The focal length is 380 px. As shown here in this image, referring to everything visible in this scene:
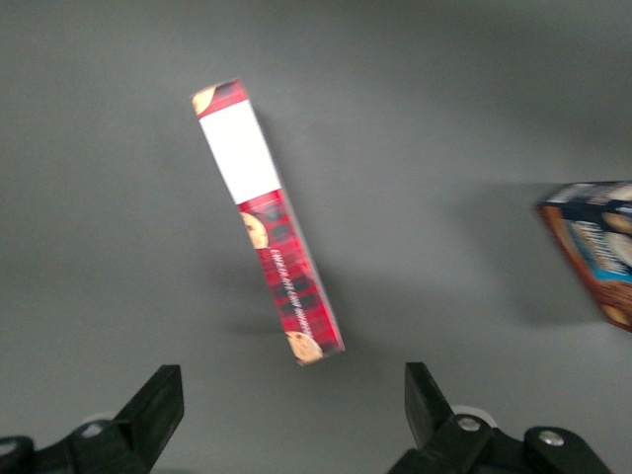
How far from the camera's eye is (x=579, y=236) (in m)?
0.36

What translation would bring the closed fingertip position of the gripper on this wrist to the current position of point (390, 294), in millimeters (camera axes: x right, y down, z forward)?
(89, 4, 246)

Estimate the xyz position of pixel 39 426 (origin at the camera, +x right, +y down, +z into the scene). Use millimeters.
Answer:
(-308, 202, 420)

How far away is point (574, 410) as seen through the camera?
1.397ft

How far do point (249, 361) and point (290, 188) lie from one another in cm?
19.3

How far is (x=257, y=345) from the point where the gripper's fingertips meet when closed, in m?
0.26

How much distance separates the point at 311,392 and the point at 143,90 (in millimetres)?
364

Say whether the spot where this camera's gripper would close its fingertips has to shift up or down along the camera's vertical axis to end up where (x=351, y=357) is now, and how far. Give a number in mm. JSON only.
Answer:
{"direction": "down", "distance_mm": 74}

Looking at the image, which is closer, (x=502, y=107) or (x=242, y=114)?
(x=242, y=114)

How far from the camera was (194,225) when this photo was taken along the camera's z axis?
0.40 metres

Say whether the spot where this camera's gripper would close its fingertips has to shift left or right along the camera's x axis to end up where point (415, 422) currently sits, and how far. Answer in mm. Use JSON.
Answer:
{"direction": "right", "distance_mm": 45}

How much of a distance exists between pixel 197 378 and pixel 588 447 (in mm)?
393

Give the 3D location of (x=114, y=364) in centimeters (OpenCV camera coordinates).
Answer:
(-22.3, 13.3, 41.4)

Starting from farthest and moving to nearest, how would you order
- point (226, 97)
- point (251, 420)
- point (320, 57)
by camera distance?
point (251, 420)
point (320, 57)
point (226, 97)

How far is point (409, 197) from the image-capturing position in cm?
40.1

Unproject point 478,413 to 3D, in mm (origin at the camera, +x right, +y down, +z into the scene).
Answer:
(177, 189, 422)

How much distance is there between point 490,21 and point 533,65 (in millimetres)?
63

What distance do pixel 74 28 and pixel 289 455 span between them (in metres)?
0.50

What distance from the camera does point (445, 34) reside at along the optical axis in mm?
385

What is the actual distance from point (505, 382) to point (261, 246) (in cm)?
31.7

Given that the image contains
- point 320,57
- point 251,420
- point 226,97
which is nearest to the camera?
point 226,97

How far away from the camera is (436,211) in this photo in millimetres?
402

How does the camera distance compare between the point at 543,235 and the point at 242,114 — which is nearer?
the point at 242,114

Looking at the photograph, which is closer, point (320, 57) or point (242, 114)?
point (242, 114)

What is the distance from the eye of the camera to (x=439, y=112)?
1.286ft

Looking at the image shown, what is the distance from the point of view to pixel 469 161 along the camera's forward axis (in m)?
0.40

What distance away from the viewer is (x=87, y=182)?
397mm
